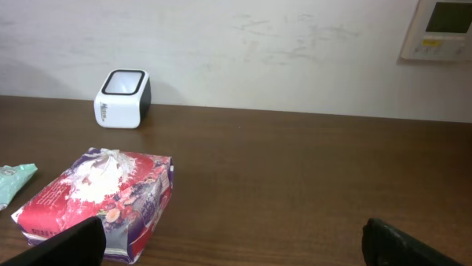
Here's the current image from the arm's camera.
The gap between the jaw tips and the pale green toilet tissue pack near x=5, y=179 is about 37.3 cm.
